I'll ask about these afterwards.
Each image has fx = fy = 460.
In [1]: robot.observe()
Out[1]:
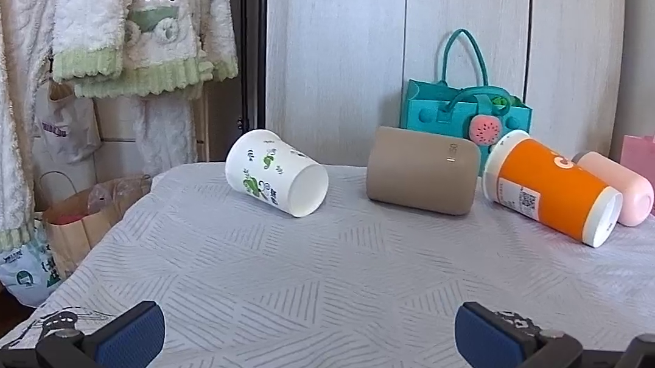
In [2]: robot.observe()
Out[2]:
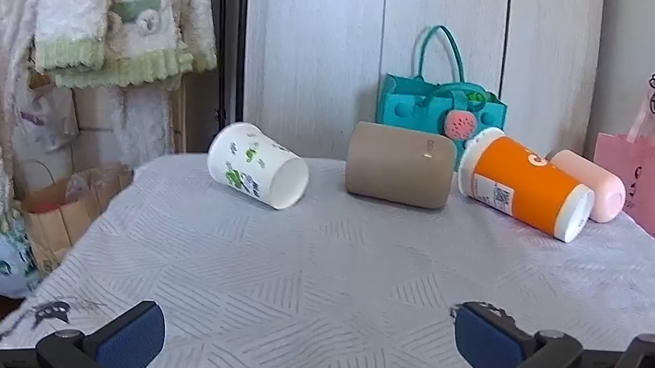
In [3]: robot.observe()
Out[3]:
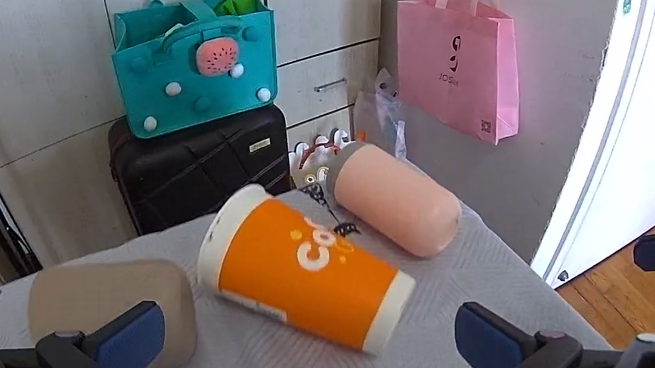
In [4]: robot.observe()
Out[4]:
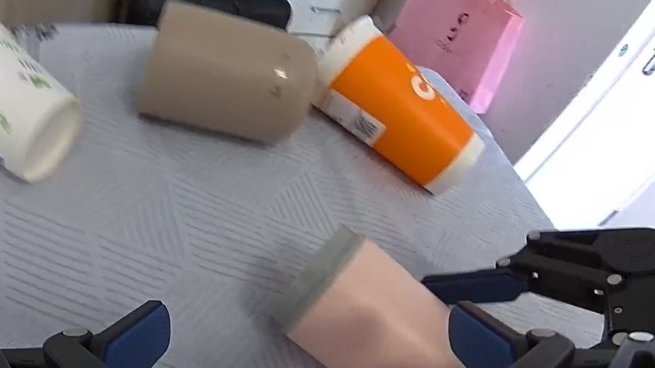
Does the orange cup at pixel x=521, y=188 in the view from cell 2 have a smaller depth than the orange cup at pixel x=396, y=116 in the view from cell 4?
No.

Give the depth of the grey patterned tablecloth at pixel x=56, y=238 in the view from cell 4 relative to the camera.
208 millimetres.

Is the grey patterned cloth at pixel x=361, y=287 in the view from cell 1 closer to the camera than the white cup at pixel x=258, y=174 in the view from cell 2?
Yes.

